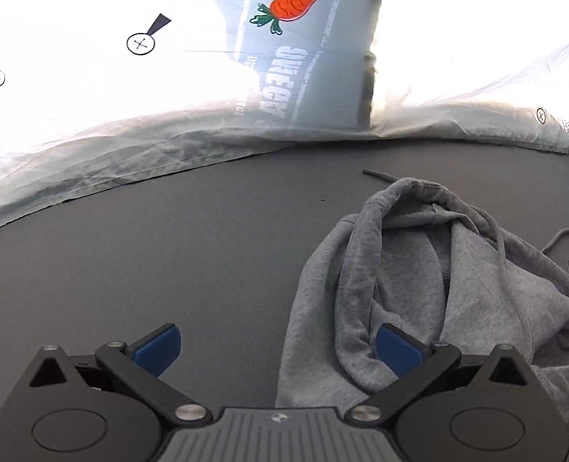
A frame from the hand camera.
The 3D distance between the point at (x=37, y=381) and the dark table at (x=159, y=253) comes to 7.6 inches.
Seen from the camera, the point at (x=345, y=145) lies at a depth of 13.3 inches.
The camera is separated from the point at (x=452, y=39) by 10.0 inches.
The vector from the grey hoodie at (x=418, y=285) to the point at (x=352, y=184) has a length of 5.2 inches.
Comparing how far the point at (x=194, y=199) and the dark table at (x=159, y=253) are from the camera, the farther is the point at (x=194, y=199).
